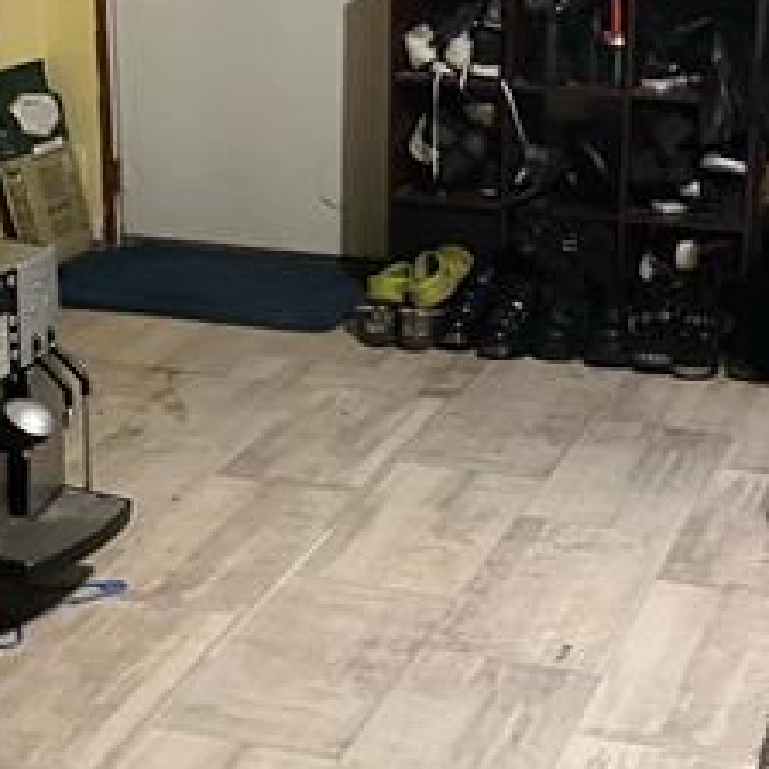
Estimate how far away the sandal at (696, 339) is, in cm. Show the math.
Edge pixels: (703, 288), (696, 379)
Real size ≈ 22.4 cm
Size in the image = √((703 - 696)² + (379 - 288)²) = 91 px
Focal length ≈ 1920 px
Depth = focal length · real size / size in the image = 1920 · 22.4 / 91 = 472.6 cm
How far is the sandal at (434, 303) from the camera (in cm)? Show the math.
Edge pixels: (457, 245), (403, 347)
Real size ≈ 29.4 cm
Size in the image = √((457 - 403)² + (347 - 245)²) = 115 px
Depth = focal length · real size / size in the image = 1920 · 29.4 / 115 = 490.9 cm
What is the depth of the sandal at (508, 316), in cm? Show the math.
Edge pixels: (513, 272), (501, 360)
Real size ≈ 22.5 cm
Size in the image = √((513 - 501)² + (360 - 272)²) = 89 px
Depth = focal length · real size / size in the image = 1920 · 22.5 / 89 = 485.4 cm
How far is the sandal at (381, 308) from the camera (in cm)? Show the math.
Edge pixels: (401, 258), (375, 348)
Real size ≈ 24.0 cm
Size in the image = √((401 - 375)² + (348 - 258)²) = 94 px
Depth = focal length · real size / size in the image = 1920 · 24.0 / 94 = 490.2 cm
